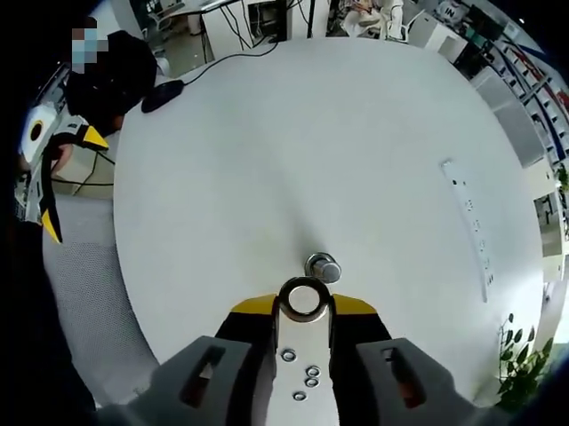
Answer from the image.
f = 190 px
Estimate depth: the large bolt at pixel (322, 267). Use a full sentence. From where the picture was taken, the large bolt at pixel (322, 267) is about 6 in away.
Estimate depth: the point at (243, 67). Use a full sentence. From where the picture was taken, the point at (243, 67) is about 12 in away.
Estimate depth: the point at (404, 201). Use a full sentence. From where the picture was taken, the point at (404, 201) is about 9 in away.
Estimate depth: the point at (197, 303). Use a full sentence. From where the picture was taken, the point at (197, 303) is about 8 in away.
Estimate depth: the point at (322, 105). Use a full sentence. From where the picture was taken, the point at (322, 105) is about 11 in away.
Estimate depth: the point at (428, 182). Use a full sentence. From where the picture was taken, the point at (428, 182) is about 10 in away.
